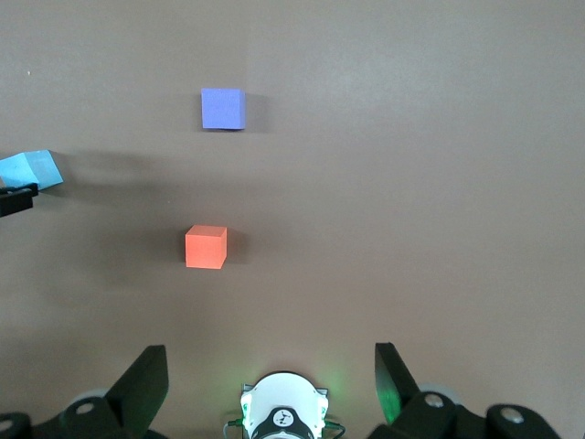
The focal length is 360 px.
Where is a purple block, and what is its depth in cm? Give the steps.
Pixel: (223, 108)
Opposite edges: (201, 109), (245, 109)
Apparent size = 245 - 201 = 44 px
Actual size ≈ 6.8 cm
Distance = focal length × actual size / apparent size = 360 × 6.8 / 44 = 55.6 cm
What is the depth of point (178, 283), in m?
0.70
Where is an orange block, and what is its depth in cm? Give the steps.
Pixel: (206, 247)
Opposite edges: (205, 268), (207, 225)
Apparent size = √((207 - 205)² + (268 - 225)²) = 43 px
Actual size ≈ 8.0 cm
Distance = focal length × actual size / apparent size = 360 × 8.0 / 43 = 67.0 cm
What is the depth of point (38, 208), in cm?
66.3
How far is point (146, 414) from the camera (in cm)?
12.9
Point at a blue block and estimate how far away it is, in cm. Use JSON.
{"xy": [32, 171], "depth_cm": 58.1}
